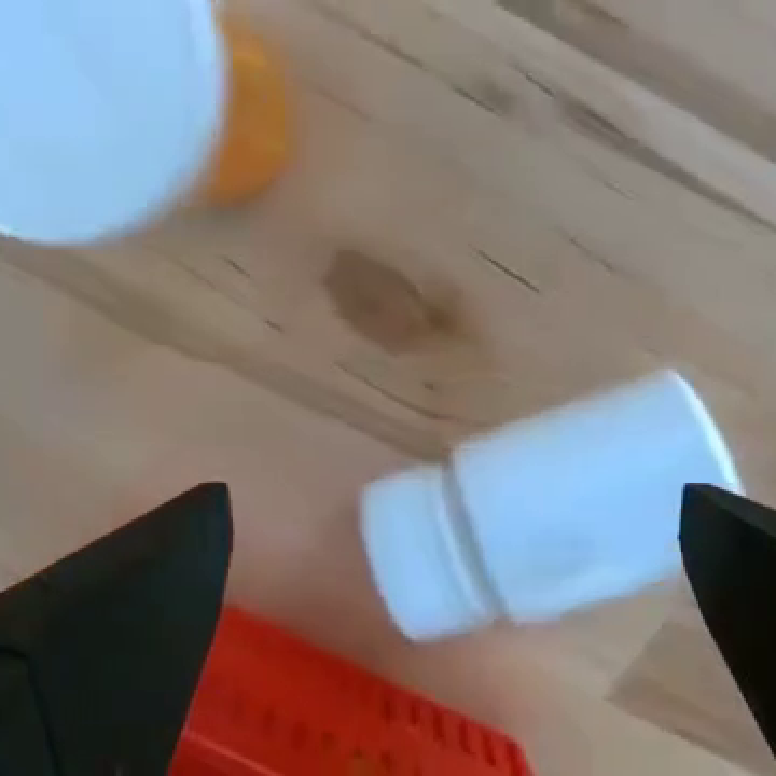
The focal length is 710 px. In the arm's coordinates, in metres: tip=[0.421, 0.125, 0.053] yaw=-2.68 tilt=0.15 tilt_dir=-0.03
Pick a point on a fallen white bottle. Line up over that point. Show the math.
Fallen white bottle: at (550, 529)
Where the gripper would land: (474, 433)
Gap right in the image ~ 0.015 m
Gap up in the image ~ -0.015 m
Image right, in the arm's axes = (cos(yaw), sin(yaw)) = (cos(-2.68), sin(-2.68)) = (-0.895, -0.445)
Image up, in the arm's axes = (-sin(yaw), cos(yaw)) = (0.445, -0.895)
Move = gap right * image right + gap up * image up = 0.015 * (-0.895, -0.445) + (-0.015) * (0.445, -0.895) = (-0.020, 0.007) m
Target = tip + move = (0.421, 0.125) + (-0.020, 0.007) = (0.401, 0.132) m
Distance to move = sqrt((-0.020)**2 + 0.007**2) = 0.021 m
Lined up before moving (within 0.02 m)? 0.021 >= 0.02, so no
